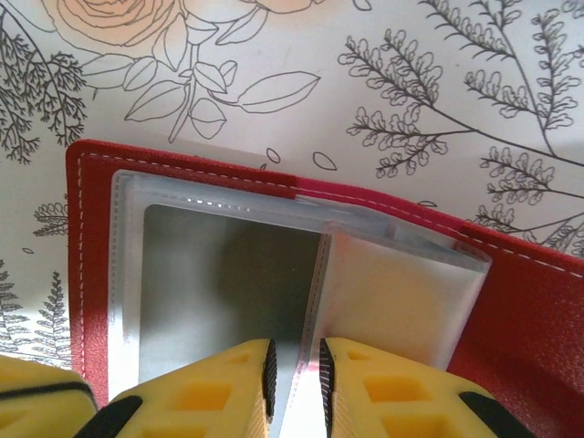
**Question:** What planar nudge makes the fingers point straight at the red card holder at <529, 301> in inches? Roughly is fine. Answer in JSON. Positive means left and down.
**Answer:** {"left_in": -2, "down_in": -1}

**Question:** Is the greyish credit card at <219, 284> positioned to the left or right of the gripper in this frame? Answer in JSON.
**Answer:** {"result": "left"}

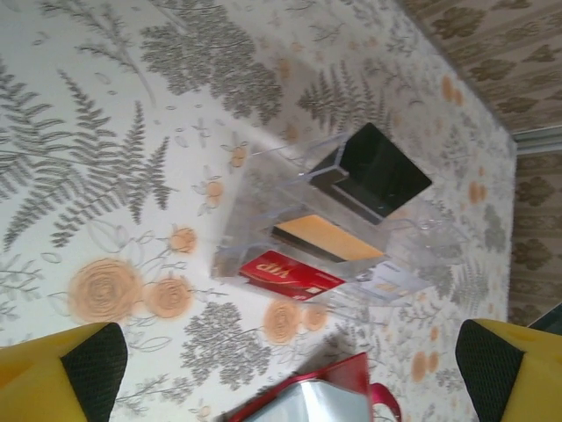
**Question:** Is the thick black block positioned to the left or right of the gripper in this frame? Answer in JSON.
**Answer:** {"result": "right"}

